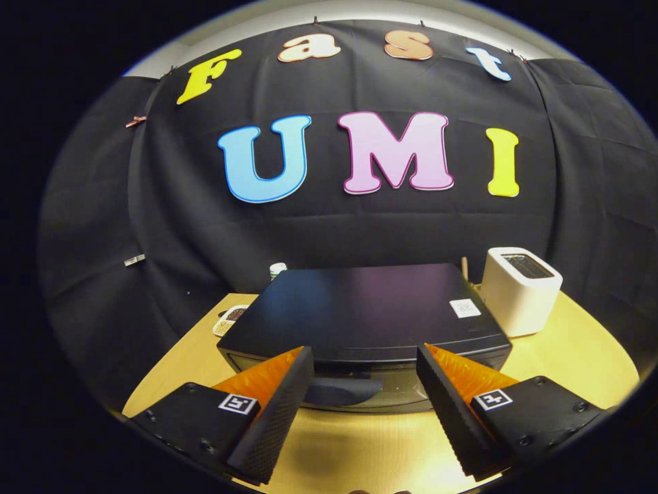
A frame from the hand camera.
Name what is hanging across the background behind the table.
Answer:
A black cloth backdrop
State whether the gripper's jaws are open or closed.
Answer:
Open
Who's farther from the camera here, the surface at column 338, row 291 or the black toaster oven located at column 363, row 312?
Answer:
surface at column 338, row 291
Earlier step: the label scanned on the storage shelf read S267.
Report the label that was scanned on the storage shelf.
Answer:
The label scanned on the storage shelf was S267.
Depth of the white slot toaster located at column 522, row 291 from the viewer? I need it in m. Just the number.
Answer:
0.294
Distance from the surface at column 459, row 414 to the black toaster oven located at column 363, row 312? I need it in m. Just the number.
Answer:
0.201
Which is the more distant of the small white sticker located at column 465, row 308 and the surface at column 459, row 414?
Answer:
small white sticker located at column 465, row 308
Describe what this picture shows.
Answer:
A fisheye view shows a two-jawed gripper in front of a black box-shaped appliance and a white appliance on a wooden table, with colorful letters spelling "Fast UMI" on a black cloth behind.
